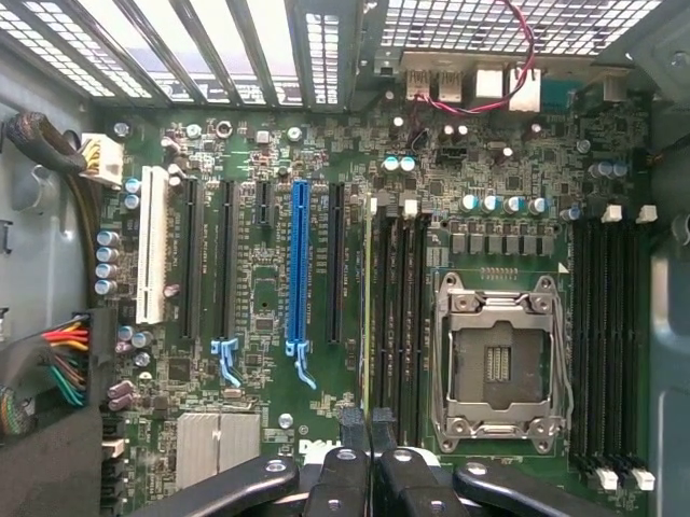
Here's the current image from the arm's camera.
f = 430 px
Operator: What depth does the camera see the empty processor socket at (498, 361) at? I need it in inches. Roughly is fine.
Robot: ~10 in
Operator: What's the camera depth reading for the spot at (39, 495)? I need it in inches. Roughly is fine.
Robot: ~7 in
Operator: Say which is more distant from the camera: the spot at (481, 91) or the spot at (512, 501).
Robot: the spot at (481, 91)
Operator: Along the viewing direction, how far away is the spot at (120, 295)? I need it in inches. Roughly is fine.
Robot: ~10 in
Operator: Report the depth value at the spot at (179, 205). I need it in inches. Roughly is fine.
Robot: ~10 in
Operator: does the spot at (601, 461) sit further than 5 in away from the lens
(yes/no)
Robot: yes
